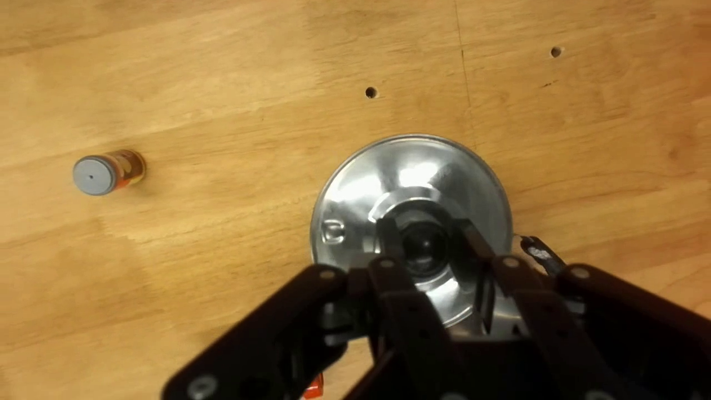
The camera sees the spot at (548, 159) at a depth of 36 centimetres.
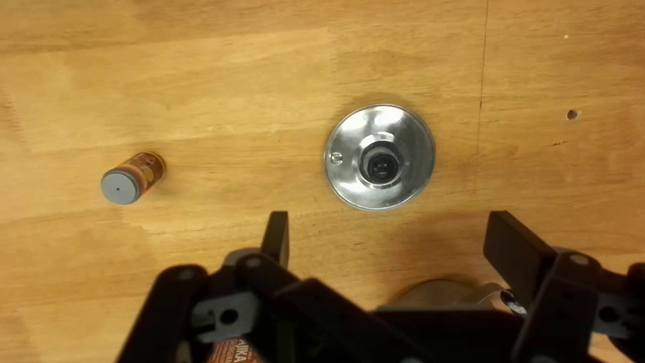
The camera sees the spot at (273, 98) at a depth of 30 centimetres.
